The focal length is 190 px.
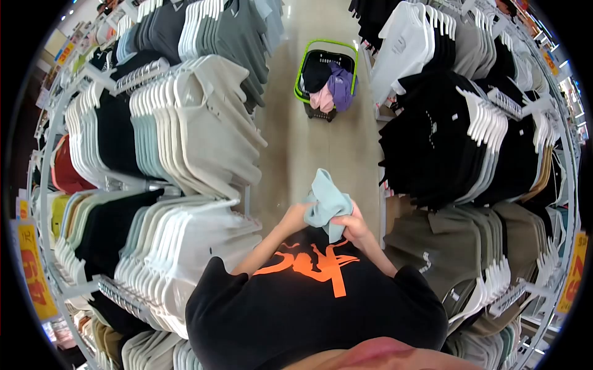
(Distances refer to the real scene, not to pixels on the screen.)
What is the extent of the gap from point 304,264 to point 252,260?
0.600 ft

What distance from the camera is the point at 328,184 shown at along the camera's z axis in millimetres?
321

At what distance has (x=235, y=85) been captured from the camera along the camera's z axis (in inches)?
27.17

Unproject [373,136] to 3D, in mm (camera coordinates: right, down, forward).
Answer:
(603, -438, 1495)

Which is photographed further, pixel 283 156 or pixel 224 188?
pixel 283 156

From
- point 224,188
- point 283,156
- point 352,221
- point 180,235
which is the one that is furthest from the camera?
point 283,156

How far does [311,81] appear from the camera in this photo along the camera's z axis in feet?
3.425

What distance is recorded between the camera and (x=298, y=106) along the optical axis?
62.47 inches

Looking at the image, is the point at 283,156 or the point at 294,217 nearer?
the point at 294,217

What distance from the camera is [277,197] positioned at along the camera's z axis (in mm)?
1552

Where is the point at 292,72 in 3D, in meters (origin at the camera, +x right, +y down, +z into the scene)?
(-0.096, -1.145, 1.651)

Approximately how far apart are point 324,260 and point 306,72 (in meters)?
1.179

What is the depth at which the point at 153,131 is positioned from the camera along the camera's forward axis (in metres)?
0.406

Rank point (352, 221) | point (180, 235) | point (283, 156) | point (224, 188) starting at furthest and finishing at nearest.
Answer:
point (283, 156) → point (224, 188) → point (180, 235) → point (352, 221)

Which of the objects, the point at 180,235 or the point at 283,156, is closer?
the point at 180,235

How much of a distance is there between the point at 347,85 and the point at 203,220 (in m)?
1.106

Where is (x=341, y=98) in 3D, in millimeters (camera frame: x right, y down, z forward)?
(237, -546, 1055)

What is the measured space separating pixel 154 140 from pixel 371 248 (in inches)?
24.47

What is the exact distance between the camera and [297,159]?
61.62 inches

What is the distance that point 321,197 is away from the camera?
32.3 centimetres

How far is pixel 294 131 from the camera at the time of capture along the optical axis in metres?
1.577

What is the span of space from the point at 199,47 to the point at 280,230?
72.9 cm

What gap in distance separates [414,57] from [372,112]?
920mm
